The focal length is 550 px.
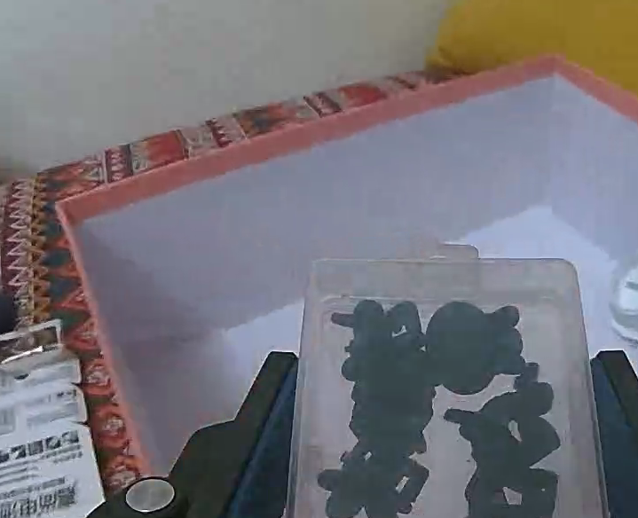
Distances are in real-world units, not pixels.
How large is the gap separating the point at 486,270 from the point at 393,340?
0.02 meters

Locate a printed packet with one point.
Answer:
[23,432]

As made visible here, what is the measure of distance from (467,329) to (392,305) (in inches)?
0.59

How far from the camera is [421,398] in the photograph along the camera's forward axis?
0.10m

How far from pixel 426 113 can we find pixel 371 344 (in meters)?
0.27

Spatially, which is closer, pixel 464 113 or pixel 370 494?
pixel 370 494

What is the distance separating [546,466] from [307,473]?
0.04 m

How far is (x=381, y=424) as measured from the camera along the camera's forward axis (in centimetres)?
9.6

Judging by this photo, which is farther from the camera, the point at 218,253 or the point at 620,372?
the point at 218,253

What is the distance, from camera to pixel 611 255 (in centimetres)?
38.8

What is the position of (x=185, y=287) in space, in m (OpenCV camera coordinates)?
(-0.085, 0.019, 0.355)

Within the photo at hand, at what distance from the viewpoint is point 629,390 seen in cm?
8.7

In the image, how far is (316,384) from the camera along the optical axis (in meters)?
0.10

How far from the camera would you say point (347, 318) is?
109 millimetres

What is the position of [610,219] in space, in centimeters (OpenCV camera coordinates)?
(21.4, -2.6, 37.7)

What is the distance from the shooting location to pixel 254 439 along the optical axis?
0.09 m

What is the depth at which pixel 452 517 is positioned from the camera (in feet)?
0.28

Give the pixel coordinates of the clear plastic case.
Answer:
(449,445)

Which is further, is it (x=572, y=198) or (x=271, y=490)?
(x=572, y=198)

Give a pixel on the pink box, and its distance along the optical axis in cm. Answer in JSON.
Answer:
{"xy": [311, 135], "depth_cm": 33.1}
